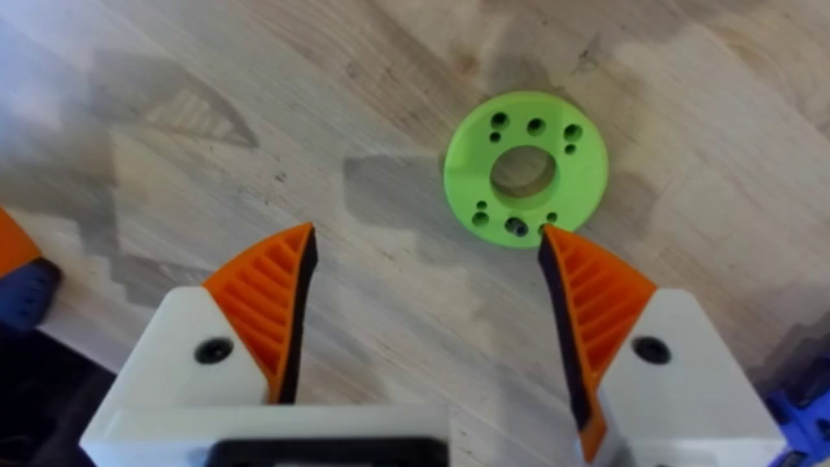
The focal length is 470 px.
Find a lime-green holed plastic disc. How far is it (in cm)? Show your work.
Pixel: (523, 118)
Opposite edges: (444, 169), (607, 169)
Size in pixels = 607 − 444 = 163 px
Physical size ≈ 9.1 cm
Depth = focal length × physical size / size in pixels = 470 × 9.1 / 163 = 26.2 cm
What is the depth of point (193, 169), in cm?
30.6
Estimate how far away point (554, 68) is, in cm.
26.0
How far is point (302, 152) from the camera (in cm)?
29.4
